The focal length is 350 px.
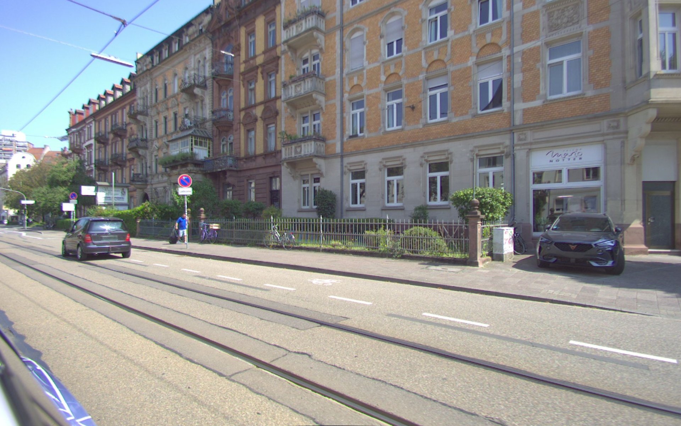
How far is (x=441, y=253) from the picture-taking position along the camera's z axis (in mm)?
10991

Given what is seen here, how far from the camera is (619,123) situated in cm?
1259

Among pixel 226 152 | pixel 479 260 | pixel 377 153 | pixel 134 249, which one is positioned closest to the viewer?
pixel 479 260

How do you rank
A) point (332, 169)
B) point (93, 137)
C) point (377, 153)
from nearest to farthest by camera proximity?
point (377, 153) < point (332, 169) < point (93, 137)

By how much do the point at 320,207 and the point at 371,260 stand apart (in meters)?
10.2

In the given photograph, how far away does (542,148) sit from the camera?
1437cm

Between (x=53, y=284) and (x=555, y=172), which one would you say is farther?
(x=555, y=172)

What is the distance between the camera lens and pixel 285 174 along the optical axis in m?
24.1

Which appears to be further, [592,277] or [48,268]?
[48,268]

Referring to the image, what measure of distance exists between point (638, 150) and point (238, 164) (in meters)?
23.9

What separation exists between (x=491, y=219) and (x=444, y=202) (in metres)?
6.14

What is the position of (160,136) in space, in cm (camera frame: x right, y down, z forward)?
(-1805, -763, 3666)

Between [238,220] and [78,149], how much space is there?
2004 inches

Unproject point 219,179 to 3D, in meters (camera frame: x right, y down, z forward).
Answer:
(-9.76, -2.62, 29.77)

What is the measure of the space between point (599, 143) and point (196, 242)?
18.8 m

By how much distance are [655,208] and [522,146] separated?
195 inches

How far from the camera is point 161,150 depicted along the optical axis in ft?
121

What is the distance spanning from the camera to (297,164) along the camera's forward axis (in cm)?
2339

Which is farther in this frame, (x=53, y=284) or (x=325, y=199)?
(x=325, y=199)

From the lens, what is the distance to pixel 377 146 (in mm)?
19261

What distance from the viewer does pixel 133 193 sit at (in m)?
41.6

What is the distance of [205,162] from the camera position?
2970cm

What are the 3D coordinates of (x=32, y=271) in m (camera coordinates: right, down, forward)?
(-8.10, 1.54, 9.45)
